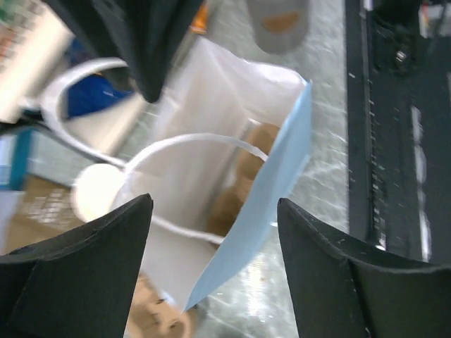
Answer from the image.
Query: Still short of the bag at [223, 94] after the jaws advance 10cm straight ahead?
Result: yes
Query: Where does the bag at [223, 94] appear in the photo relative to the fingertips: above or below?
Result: above
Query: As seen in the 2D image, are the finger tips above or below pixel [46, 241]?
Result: above
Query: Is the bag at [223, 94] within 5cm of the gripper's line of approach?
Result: no
